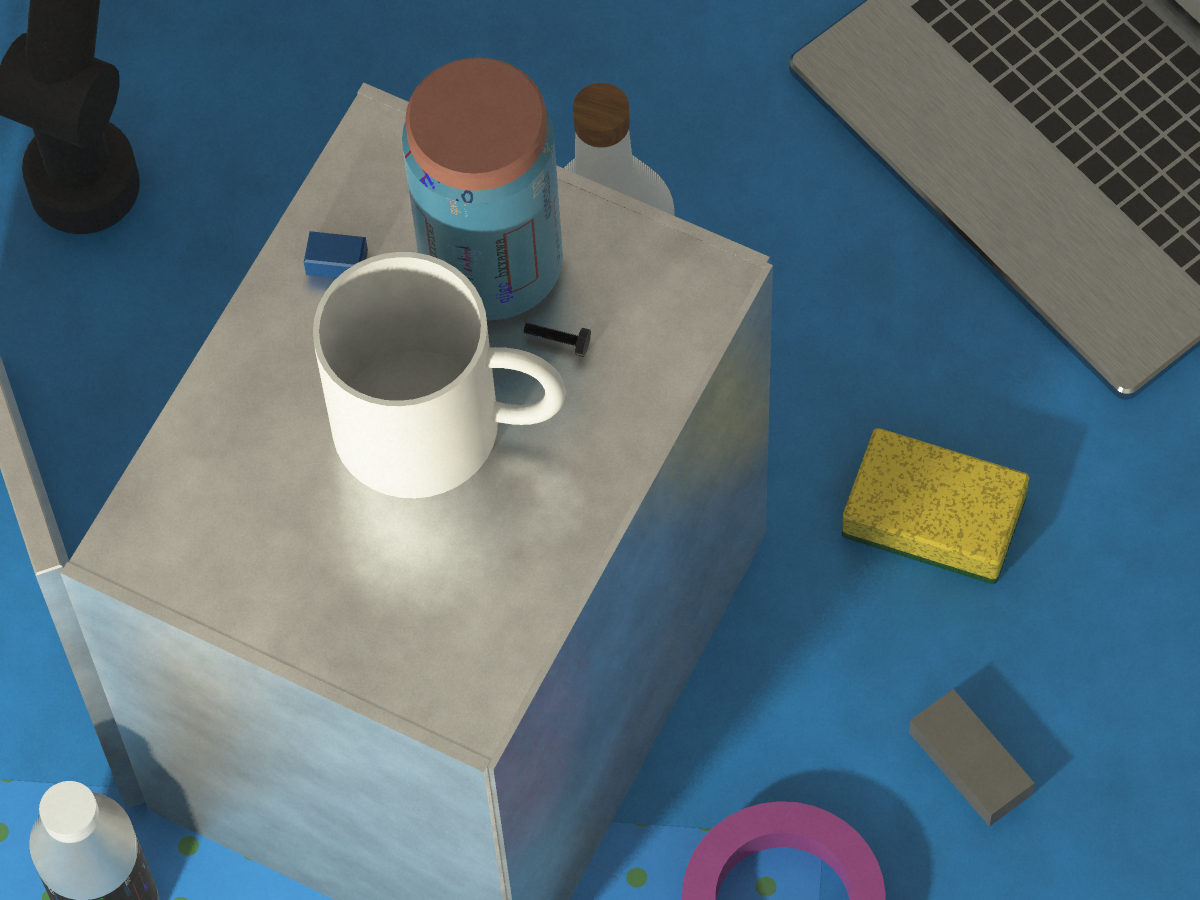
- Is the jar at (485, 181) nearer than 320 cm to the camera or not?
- yep
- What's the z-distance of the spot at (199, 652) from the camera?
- approx. 192 cm
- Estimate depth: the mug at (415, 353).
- approx. 197 cm
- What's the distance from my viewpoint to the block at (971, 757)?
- approx. 220 cm
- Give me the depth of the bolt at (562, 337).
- approx. 196 cm
